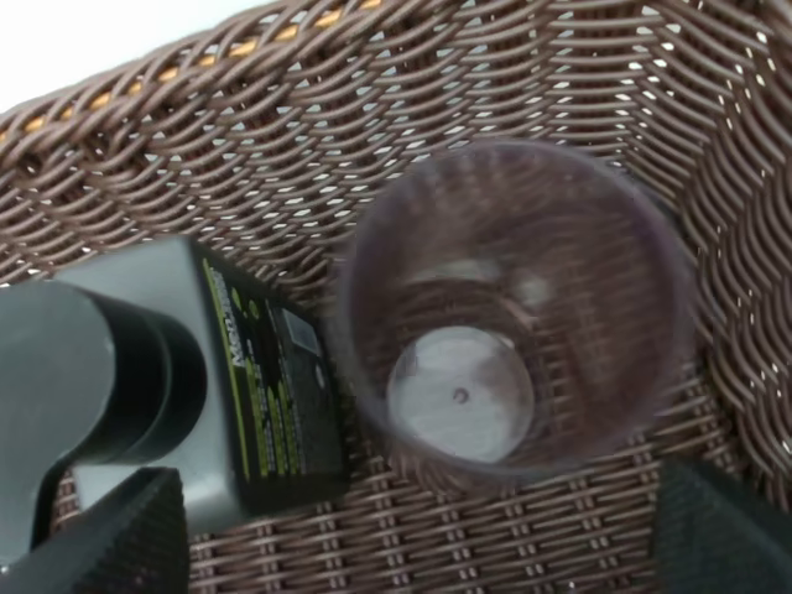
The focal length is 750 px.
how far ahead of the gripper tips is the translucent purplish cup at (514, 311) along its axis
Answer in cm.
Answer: ~12.9 centimetres
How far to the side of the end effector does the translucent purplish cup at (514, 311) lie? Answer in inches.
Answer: Right: 1.4 inches
